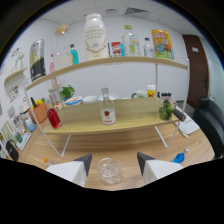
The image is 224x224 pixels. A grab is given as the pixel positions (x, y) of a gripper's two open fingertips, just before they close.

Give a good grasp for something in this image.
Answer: [[95, 177], [123, 168]]

